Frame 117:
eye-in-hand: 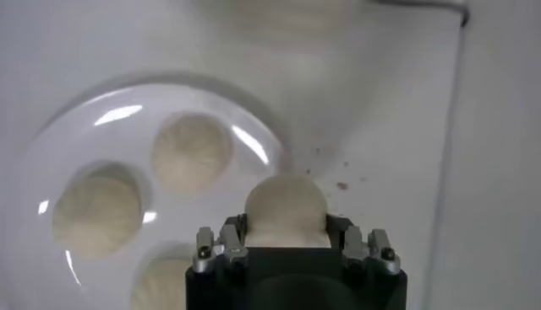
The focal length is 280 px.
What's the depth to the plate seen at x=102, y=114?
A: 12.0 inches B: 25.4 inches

A

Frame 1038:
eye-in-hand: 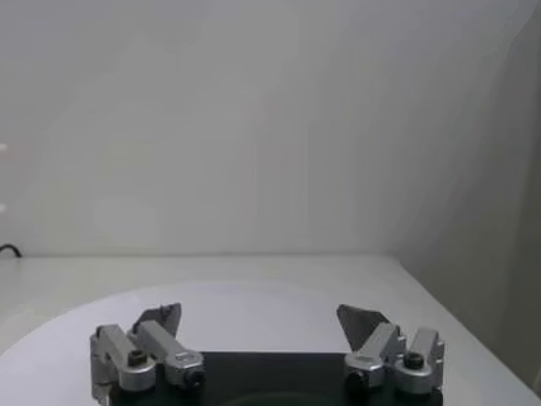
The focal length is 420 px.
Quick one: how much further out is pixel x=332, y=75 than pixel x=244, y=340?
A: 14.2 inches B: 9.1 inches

B

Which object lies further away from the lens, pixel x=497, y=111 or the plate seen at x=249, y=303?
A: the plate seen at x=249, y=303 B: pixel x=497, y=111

B

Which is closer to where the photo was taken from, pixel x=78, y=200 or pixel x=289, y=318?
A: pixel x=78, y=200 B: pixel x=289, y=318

B

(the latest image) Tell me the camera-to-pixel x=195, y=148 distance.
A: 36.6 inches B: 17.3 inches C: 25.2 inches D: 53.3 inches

C

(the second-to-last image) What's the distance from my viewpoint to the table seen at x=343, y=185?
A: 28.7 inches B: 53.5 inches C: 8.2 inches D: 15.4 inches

D

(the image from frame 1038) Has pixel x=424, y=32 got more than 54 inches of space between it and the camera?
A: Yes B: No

B

